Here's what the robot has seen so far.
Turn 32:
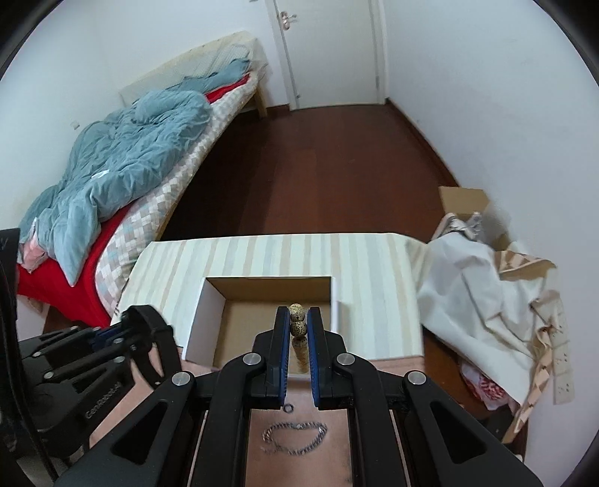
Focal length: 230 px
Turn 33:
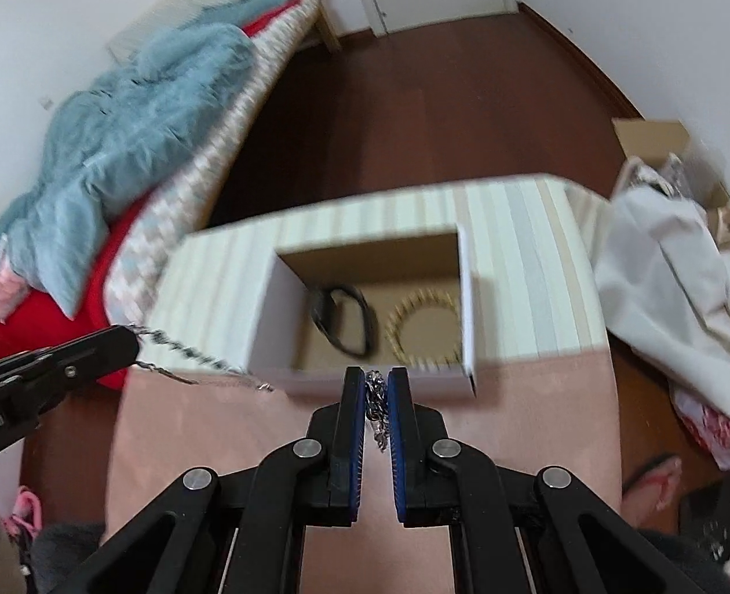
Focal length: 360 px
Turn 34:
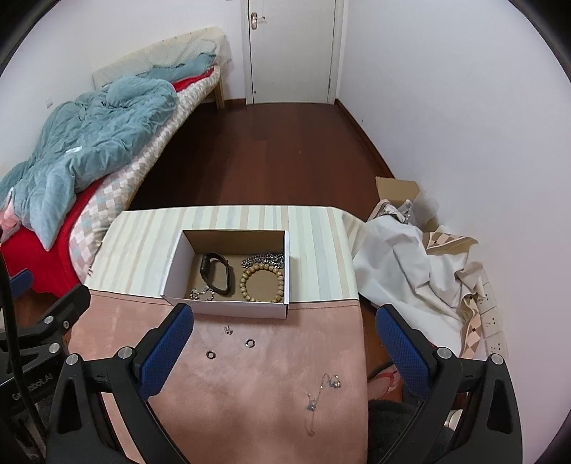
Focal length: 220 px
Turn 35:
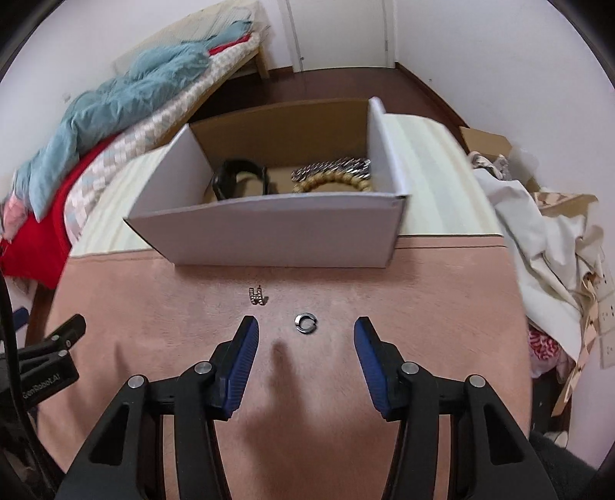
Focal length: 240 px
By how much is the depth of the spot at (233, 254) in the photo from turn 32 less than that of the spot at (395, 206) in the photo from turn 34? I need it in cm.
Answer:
43 cm
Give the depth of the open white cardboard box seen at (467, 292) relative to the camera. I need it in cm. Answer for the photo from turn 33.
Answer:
25 cm
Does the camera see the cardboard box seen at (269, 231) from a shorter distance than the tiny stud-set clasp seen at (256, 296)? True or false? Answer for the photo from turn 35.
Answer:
true
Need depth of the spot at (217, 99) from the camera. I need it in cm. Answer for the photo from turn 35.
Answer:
157 cm
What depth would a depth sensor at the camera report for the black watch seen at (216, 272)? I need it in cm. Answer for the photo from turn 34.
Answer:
37 cm
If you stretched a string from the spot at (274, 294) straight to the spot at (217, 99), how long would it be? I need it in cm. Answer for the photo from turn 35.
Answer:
211 cm
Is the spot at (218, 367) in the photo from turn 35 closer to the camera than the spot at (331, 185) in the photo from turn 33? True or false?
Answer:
true
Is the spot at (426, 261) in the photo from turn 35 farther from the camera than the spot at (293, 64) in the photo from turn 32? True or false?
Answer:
false
